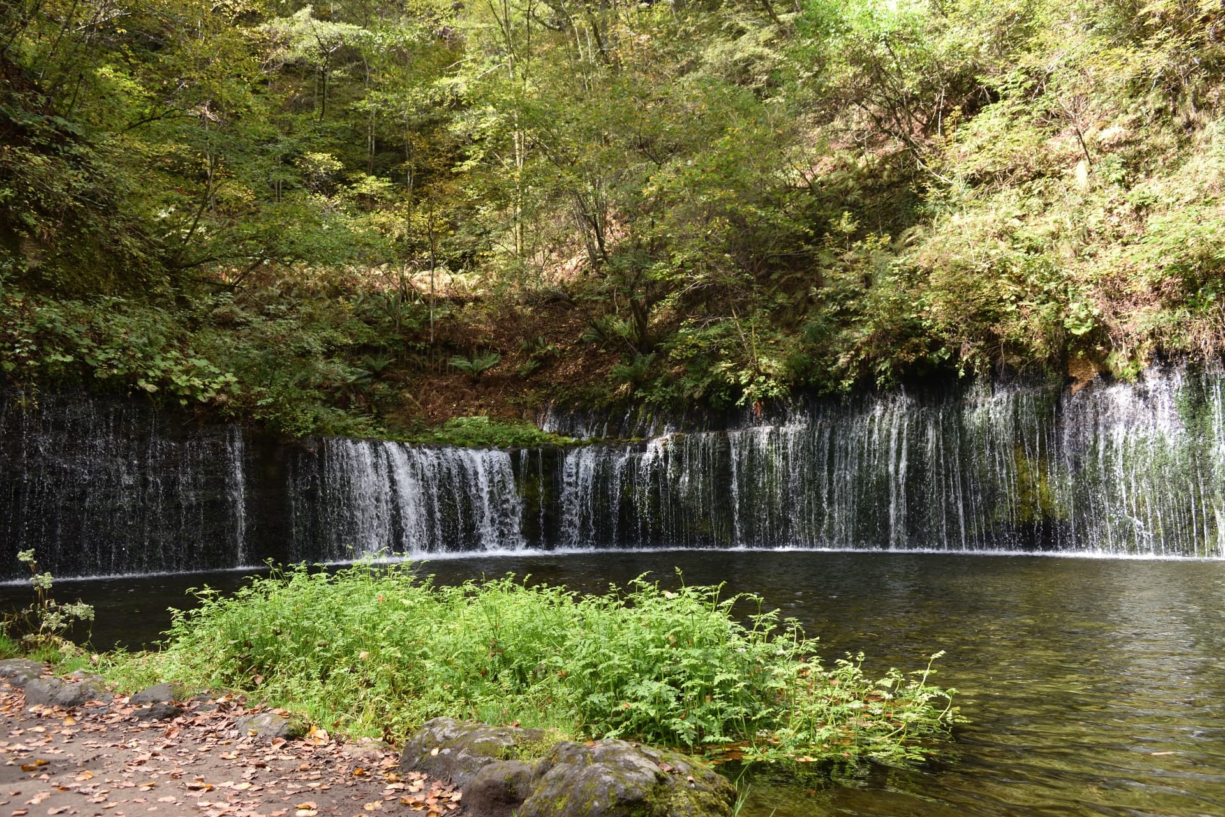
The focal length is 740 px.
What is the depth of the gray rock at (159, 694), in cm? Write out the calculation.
Endpoints: (130, 697), (183, 691)
Physical size ~ 34.6 cm
Size in the image = sqrt((183 - 130)**2 + (697 - 691)**2) = 53 px
Distance = focal length * physical size / size in the image = 740 * 34.6 / 53 = 483.1 cm
